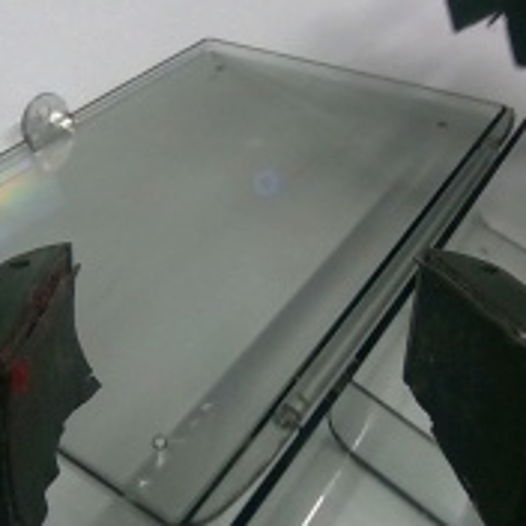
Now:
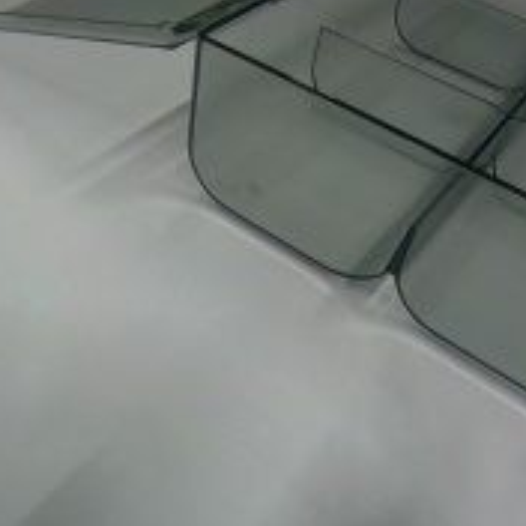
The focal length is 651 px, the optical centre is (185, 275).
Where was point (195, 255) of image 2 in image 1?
out of view
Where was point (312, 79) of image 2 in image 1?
[325, 414]
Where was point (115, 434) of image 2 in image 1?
out of view
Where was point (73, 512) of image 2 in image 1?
out of view
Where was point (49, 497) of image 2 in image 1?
out of view
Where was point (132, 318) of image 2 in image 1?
out of view
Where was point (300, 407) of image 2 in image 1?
out of view
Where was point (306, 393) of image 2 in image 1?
out of view
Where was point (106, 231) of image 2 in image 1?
out of view
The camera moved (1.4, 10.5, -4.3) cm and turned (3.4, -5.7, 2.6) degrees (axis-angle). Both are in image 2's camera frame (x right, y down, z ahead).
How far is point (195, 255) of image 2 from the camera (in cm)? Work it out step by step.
Same point in image 1: out of view, so can't triangulate
Estimated depth ~ 16.2 cm
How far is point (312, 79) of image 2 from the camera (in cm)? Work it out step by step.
Same point in image 1: (325, 414)
Lens distortion: small
Corrected for the turn = (325, 414) rotated by (-3.4, 5.7, -2.6) degrees = (404, 451)
Parallax in y = 451 - 79 = 372 px
Pixels from centre = 451 - 275 = 176 px
Depth = (focal length * move down - pixels from centre * move ahead) / parallax = (651 * 10.5 - 176 * (-4.3)) / 372 = (6835.5 - (-756.8)) / 372 = 7592.3 / 372 = 20.4 cm
